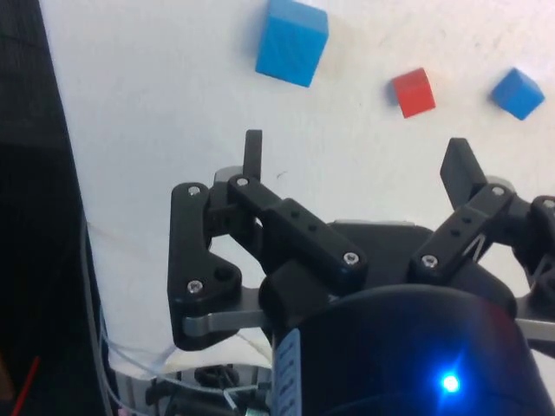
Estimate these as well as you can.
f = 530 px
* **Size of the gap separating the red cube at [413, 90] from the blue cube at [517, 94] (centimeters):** 5.7 cm
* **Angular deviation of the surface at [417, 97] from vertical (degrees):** 87°
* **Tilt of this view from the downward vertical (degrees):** 40°
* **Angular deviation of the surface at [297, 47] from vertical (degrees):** 88°
